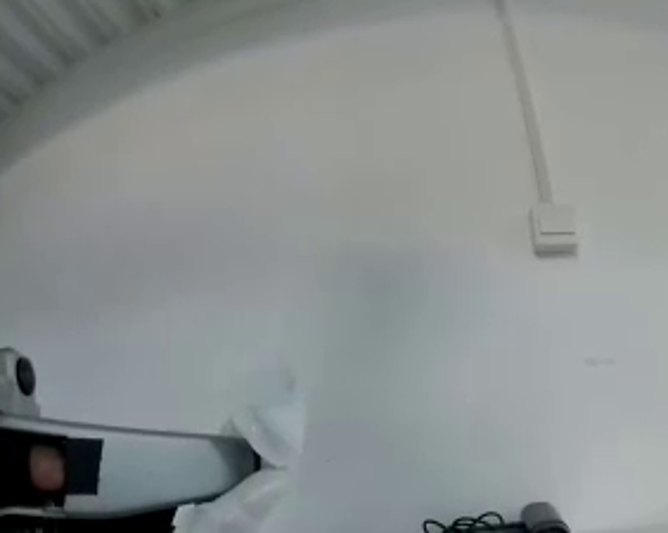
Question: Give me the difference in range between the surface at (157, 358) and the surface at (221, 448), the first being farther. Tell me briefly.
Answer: 69.3 centimeters more distance.

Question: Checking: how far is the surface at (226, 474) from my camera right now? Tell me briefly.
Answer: About 12.9 centimeters from the camera.

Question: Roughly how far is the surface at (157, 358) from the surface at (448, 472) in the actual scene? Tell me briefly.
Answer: The distance is about 68.3 centimeters.

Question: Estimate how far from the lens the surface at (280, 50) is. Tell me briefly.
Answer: Close to 107.4 centimeters.

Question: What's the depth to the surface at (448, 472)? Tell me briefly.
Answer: 52.6 centimeters.

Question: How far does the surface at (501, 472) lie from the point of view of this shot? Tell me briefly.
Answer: I'd estimate 49.4 centimeters.

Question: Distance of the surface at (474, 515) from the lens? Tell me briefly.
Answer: It's 48.3 centimeters away.

